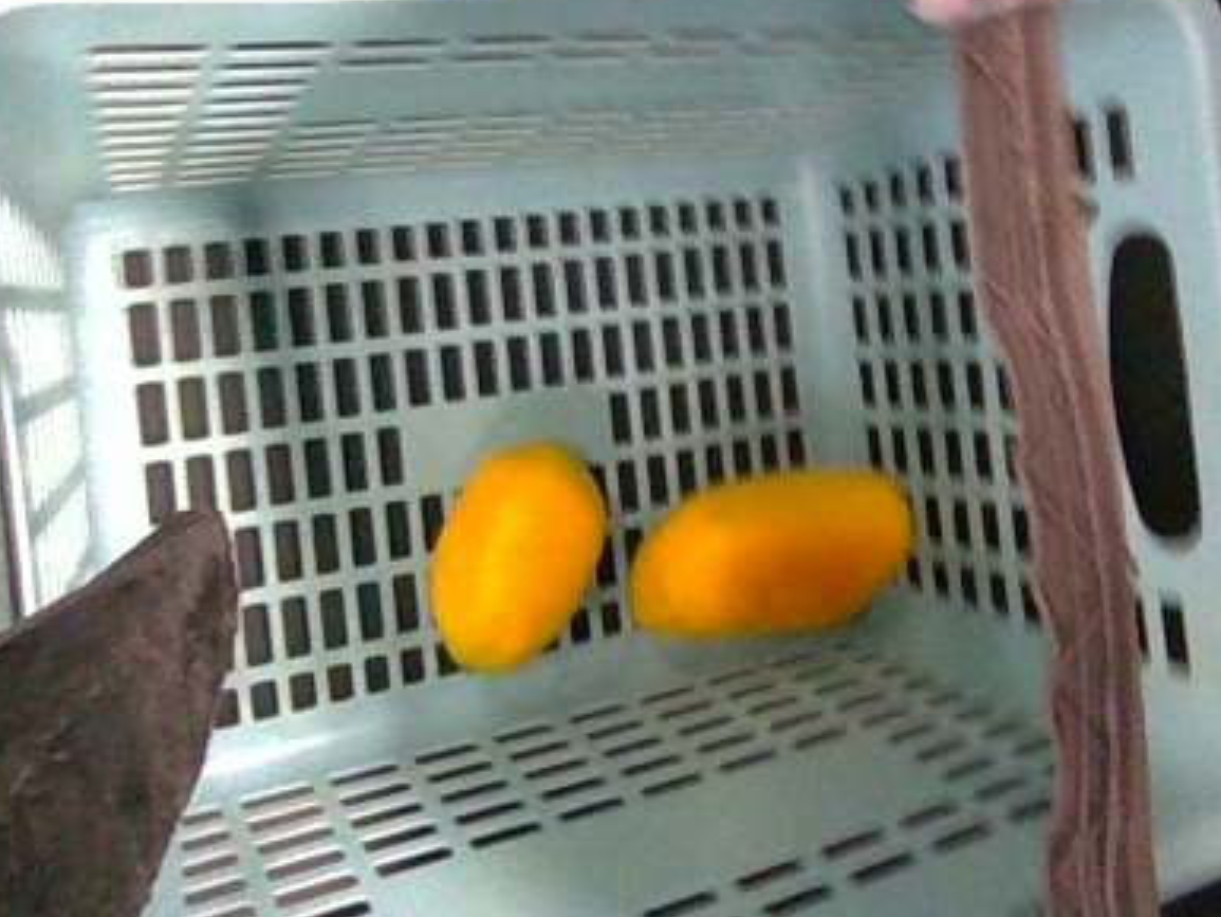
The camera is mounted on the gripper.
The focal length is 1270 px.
Would a left-to-right scan of this photo reach the elongated yellow mango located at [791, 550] before the lemon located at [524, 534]?
(1) yes (2) no
Answer: 2
Which of the lemon or the elongated yellow mango could be slid right, as the camera sees it, without getting any closer to the other?
(1) the lemon (2) the elongated yellow mango
Answer: 2
